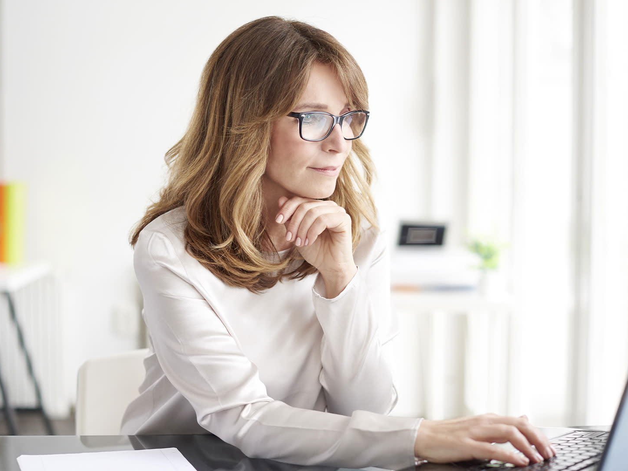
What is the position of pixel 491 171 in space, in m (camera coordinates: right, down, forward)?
(0.84, -0.30, 3.22)

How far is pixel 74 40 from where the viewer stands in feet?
10.7

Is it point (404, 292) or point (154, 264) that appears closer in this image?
point (154, 264)

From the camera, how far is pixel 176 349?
108cm

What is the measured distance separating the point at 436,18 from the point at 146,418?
2603 millimetres

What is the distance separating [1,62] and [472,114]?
2.26 m

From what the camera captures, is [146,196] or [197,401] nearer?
[197,401]

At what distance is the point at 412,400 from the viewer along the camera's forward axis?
344cm

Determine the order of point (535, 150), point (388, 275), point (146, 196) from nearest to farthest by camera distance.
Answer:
point (388, 275) < point (535, 150) < point (146, 196)

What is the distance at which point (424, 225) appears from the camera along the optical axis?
282cm

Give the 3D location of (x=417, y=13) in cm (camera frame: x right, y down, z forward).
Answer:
(50, -108, 331)

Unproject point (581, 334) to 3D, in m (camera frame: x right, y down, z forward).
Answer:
(1.00, 0.37, 2.54)

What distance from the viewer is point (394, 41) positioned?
10.9 feet

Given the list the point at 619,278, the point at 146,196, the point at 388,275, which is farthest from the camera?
the point at 146,196

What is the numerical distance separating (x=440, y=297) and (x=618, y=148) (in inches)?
32.1

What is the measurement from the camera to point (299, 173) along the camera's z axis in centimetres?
124

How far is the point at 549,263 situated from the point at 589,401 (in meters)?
0.56

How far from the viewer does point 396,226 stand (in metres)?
3.39

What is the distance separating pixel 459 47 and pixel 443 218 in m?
0.83

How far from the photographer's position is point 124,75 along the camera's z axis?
10.8 feet

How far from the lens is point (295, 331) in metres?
1.27

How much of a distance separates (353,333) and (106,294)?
7.90 feet
